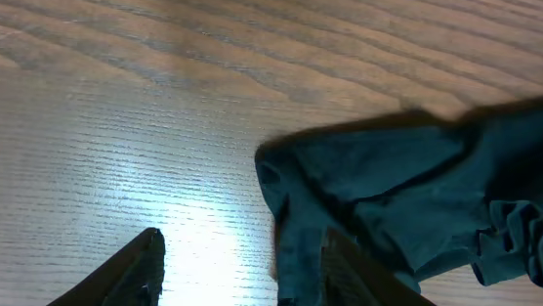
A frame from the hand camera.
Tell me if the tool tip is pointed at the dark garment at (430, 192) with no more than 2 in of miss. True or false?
False
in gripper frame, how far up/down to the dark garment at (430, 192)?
Down 2.6 in
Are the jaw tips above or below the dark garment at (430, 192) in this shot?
Below
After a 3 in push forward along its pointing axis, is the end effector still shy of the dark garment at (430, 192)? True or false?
True
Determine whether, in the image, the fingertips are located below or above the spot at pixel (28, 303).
Above
